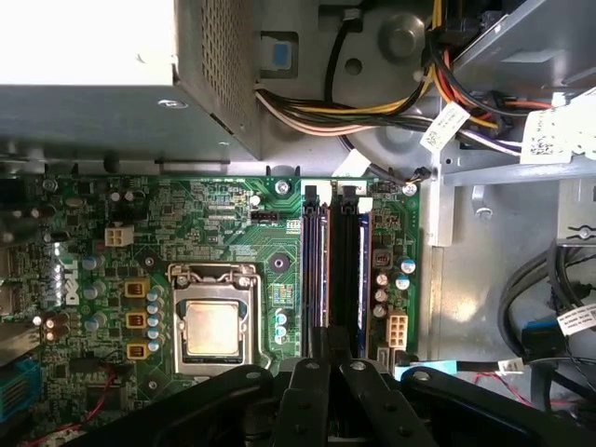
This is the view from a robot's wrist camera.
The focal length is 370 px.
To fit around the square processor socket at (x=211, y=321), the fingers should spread 3.1 cm.
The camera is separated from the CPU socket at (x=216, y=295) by 20.9 cm.
